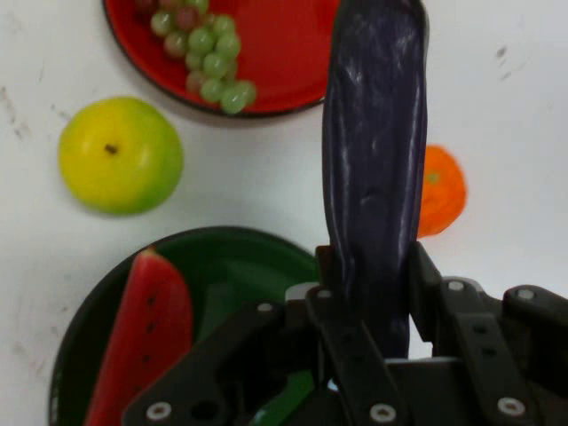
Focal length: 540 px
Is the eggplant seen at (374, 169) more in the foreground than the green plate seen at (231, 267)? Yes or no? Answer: Yes
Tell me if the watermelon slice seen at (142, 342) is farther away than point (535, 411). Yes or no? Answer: Yes
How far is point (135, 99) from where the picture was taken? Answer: 374 mm
